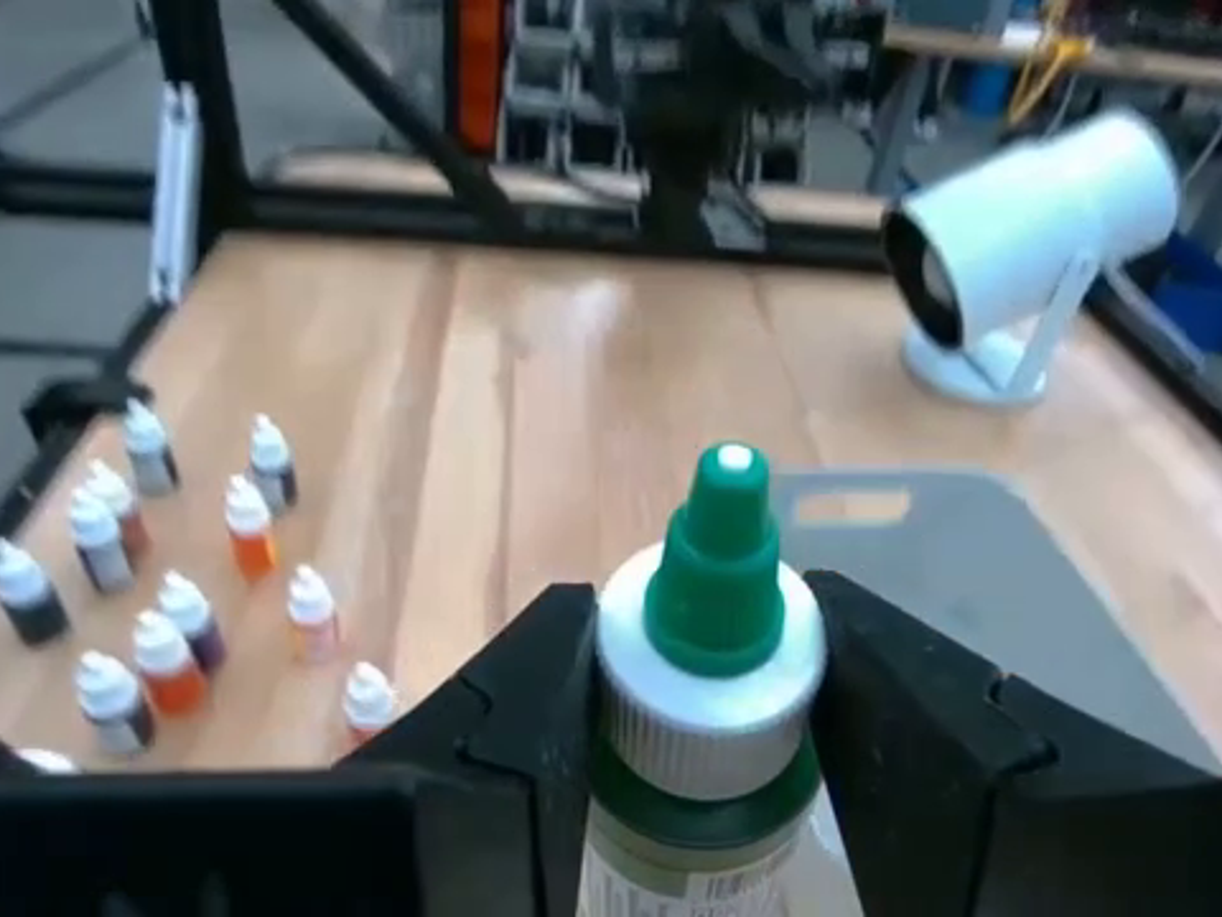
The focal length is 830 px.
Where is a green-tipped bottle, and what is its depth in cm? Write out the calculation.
Location: (709, 612)
Edge pixels: (603, 676), (816, 689)
Apparent size = sqrt((816 - 603)^2 + (689 - 676)^2) = 213 px
Physical size ≈ 2.3 cm
Depth = focal length * physical size / apparent size = 830 * 2.3 / 213 = 9.0 cm
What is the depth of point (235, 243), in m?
0.630
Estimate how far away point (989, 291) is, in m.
0.508
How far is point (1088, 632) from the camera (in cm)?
33.0
